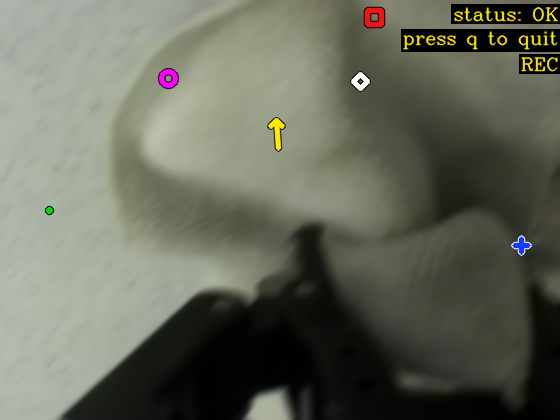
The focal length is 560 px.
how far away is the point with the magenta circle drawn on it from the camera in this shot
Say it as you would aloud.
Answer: thirteen centimetres
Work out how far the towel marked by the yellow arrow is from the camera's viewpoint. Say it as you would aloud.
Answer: thirteen centimetres
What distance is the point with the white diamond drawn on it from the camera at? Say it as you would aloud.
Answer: twelve centimetres
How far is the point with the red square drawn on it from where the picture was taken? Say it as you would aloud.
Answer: twelve centimetres
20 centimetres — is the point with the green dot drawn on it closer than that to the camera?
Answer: yes
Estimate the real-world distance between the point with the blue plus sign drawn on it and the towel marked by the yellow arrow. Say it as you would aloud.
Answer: eight centimetres
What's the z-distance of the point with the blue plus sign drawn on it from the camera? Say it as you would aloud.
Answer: sixteen centimetres
